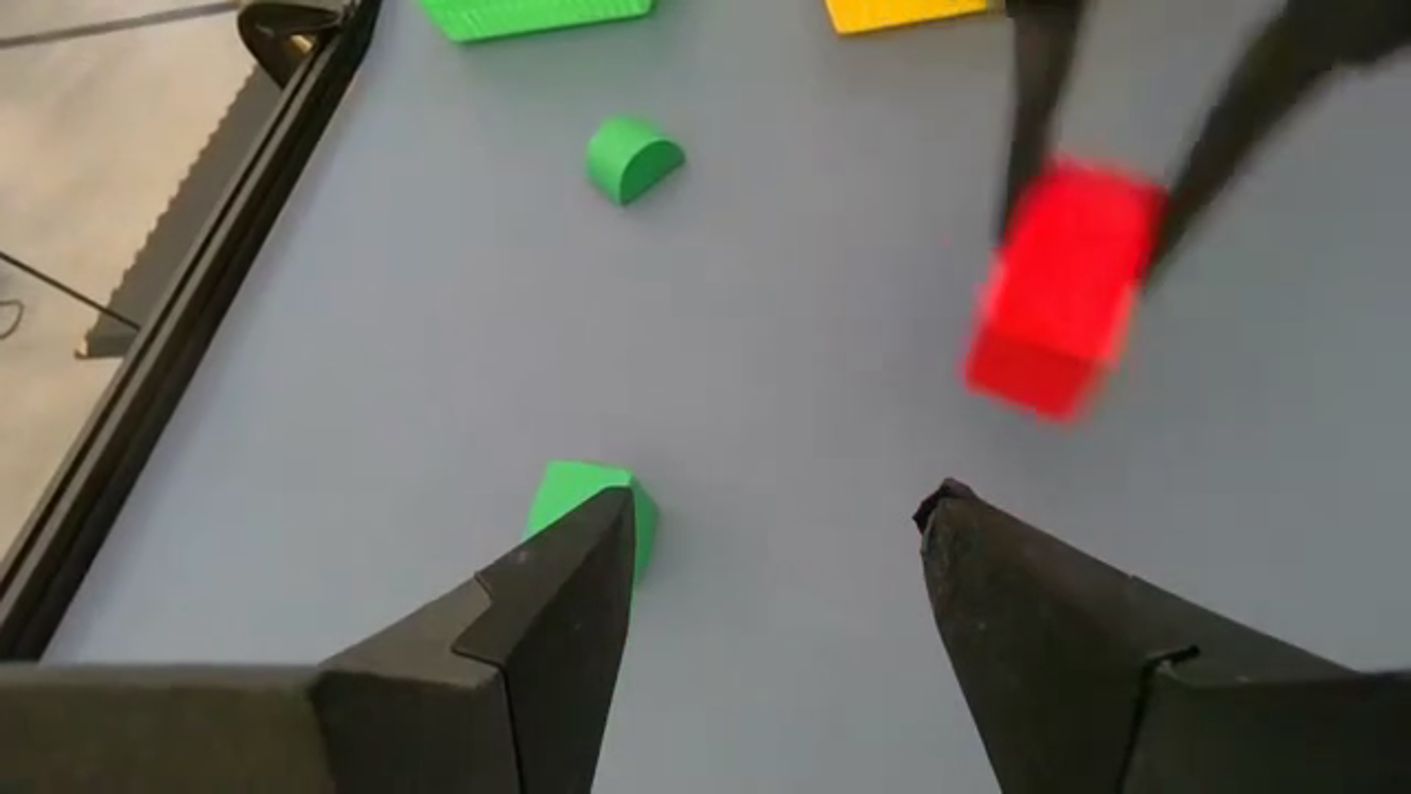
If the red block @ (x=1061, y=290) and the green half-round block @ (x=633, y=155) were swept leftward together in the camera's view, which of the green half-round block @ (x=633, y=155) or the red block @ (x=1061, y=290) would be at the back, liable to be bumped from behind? The red block
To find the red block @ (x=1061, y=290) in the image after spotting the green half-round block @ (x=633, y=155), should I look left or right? Right
